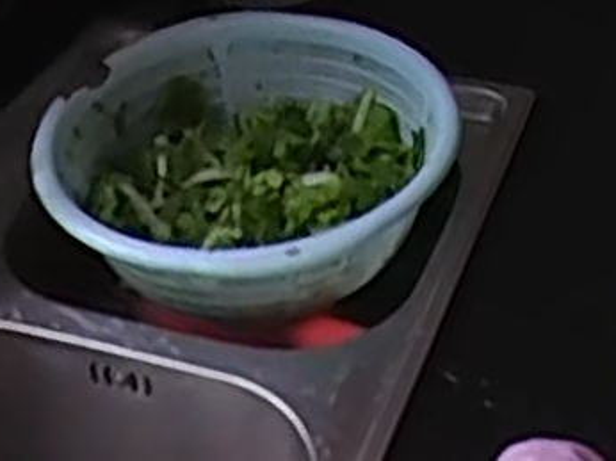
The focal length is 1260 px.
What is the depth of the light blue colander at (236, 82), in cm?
93.5
